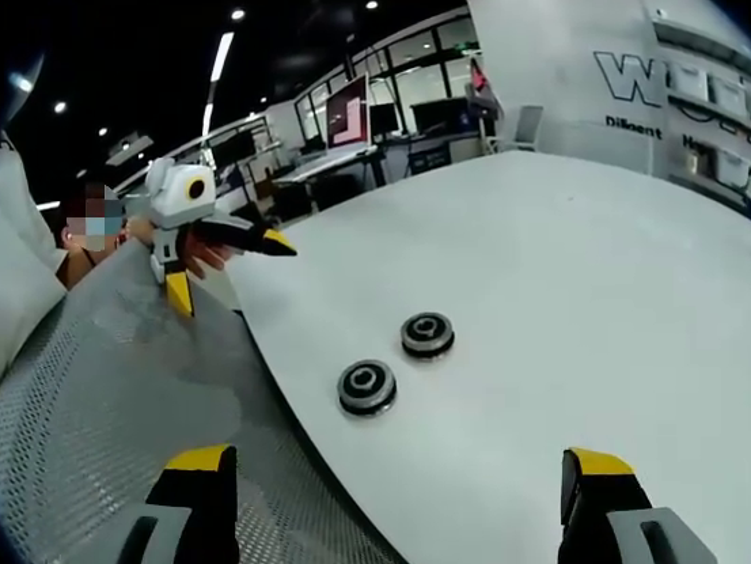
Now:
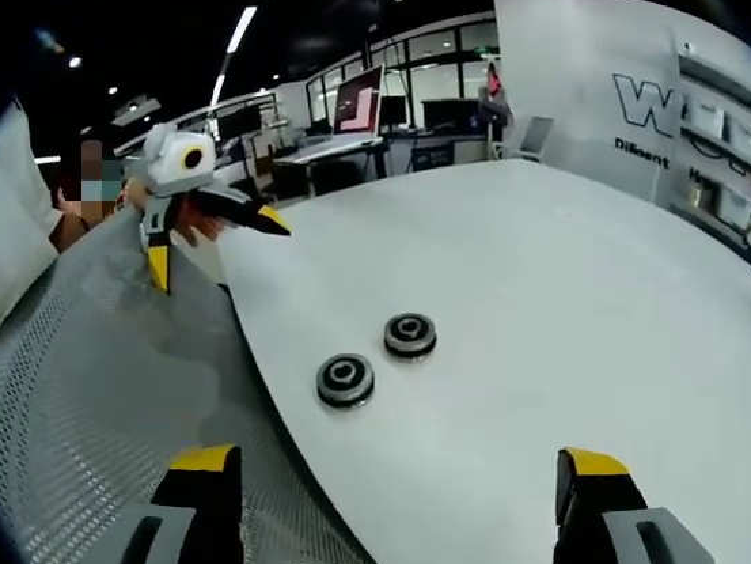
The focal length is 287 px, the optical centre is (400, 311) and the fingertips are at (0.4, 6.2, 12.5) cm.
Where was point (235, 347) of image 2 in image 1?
[255, 369]
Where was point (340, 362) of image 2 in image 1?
[359, 369]
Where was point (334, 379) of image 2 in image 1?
[355, 387]
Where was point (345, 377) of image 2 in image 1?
[366, 383]
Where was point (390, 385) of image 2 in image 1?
[411, 386]
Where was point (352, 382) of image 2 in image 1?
[373, 388]
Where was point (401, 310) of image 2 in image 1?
[415, 311]
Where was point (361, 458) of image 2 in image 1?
[389, 464]
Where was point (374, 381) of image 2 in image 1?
[395, 385]
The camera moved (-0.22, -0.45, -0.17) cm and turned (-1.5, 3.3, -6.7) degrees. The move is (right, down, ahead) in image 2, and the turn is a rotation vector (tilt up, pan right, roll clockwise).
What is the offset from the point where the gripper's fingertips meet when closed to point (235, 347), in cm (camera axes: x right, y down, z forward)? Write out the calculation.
Match in image 1: (255, 369)
Lens distortion: too large to triangulate
Depth by eye ≈ 26.8 cm
Right of the camera ≈ -17.5 cm
Down from the camera ≈ 3.8 cm
Offset = (right, down, depth) - fingertips = (-17.5, 3.8, 26.8) - (0.4, 6.2, 12.5) = (-17.9, -2.4, 14.3) cm
Between the fingers? no
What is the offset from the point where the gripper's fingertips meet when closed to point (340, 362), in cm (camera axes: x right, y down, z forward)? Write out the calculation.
Match in image 1: (359, 369)
Lens distortion: small
Corrected for the turn = (359, 369) rotated by (1.5, -3.3, 6.7) degrees = (336, 356)
Parallax in y = 356 - 362 = -6 px, too small to triangulate
Depth by eye ≈ 20.9 cm
Right of the camera ≈ -4.5 cm
Down from the camera ≈ 3.8 cm
Offset = (right, down, depth) - fingertips = (-4.5, 3.8, 20.9) - (0.4, 6.2, 12.5) = (-4.9, -2.4, 8.4) cm
Between the fingers? no
